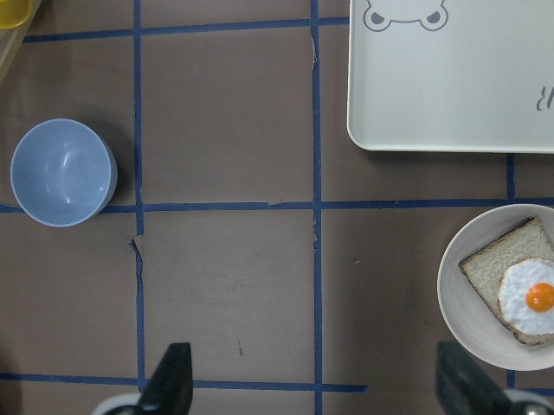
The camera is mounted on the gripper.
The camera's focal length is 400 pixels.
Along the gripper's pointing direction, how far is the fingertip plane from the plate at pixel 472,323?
13.1 in
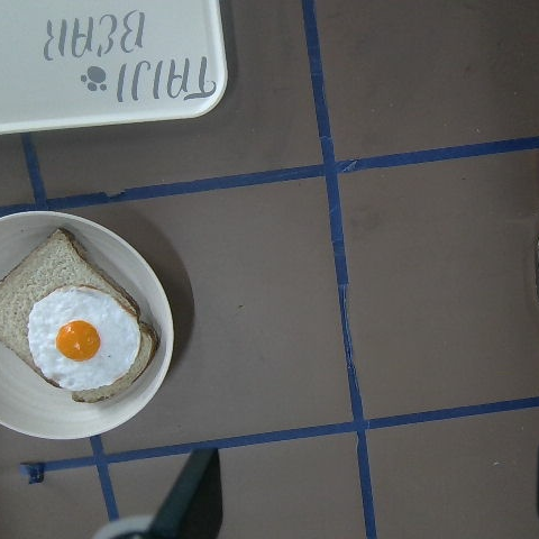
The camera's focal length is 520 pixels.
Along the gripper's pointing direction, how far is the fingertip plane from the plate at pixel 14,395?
11.7 in
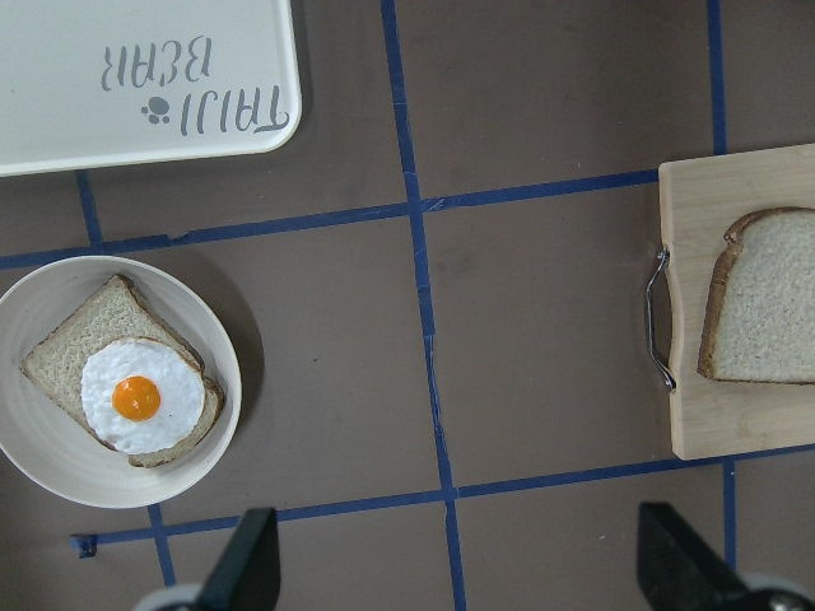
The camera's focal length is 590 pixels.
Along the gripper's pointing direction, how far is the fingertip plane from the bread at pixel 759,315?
11.6 in
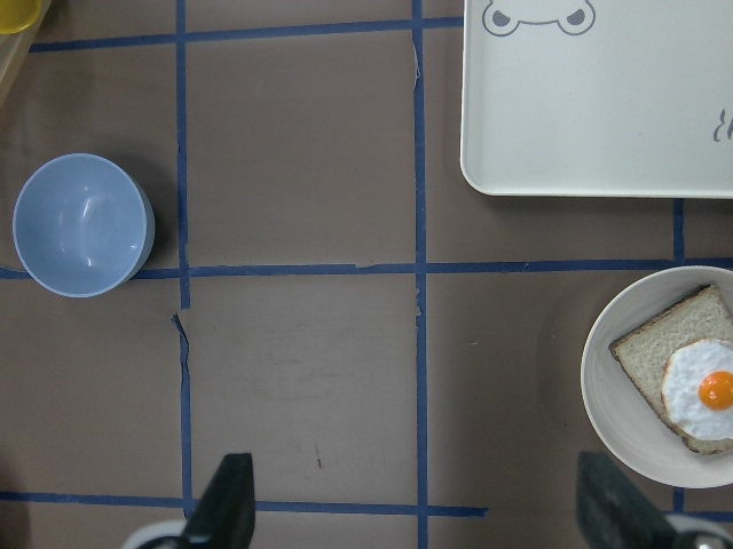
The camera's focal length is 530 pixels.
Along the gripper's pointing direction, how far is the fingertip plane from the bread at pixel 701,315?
12.6 in
